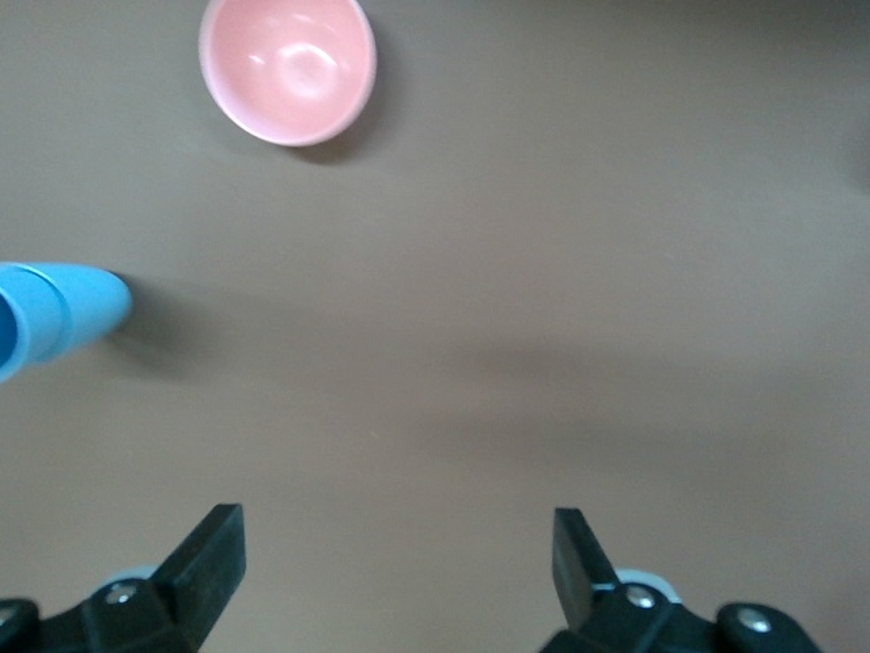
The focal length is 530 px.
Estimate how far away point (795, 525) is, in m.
0.555
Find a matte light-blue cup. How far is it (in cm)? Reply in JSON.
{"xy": [59, 306], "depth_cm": 39.2}
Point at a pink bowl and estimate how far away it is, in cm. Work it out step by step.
Position in the image: (288, 64)
Endpoints: (203, 73), (374, 73)
Size in the image = 374 - 203 = 171 px
Real size: about 13.5 cm
Distance = focal length * real size / size in the image = 530 * 13.5 / 171 = 41.8 cm
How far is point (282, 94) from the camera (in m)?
0.460
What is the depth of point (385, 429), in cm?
53.0
